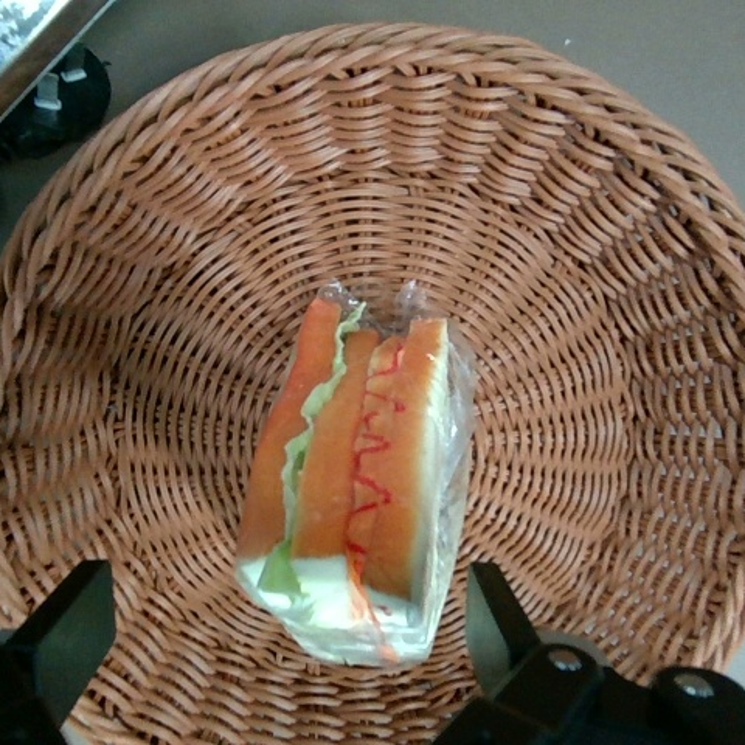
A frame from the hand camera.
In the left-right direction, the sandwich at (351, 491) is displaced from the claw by 0.015m to the right.
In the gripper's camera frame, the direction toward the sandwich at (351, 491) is up.
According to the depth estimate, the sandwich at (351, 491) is 0.145m from the camera.
